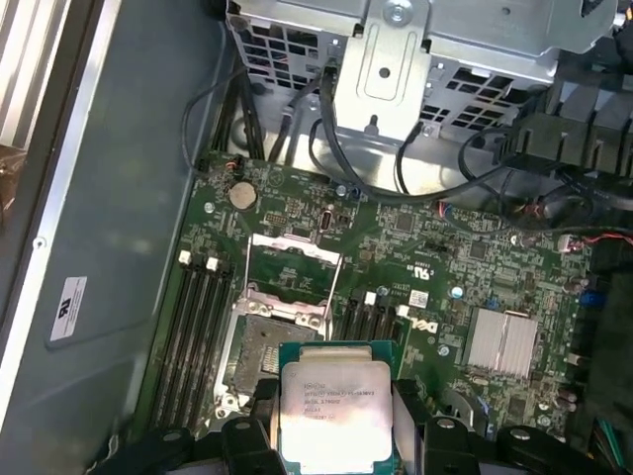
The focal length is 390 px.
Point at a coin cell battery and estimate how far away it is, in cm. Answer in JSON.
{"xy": [239, 194], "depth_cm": 29.2}
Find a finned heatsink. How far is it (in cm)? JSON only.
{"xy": [501, 341], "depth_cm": 27.9}
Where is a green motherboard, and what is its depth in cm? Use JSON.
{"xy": [435, 247], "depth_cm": 29.1}
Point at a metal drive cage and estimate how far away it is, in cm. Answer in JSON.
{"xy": [396, 58], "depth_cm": 21.9}
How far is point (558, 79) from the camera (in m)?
0.218
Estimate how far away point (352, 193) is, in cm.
28.6
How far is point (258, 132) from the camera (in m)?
0.310
